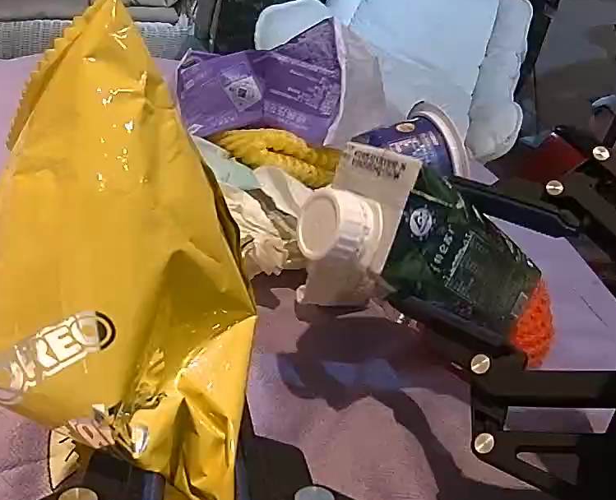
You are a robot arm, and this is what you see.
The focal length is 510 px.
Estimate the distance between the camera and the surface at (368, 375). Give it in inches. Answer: 10 inches
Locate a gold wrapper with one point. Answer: (104, 257)
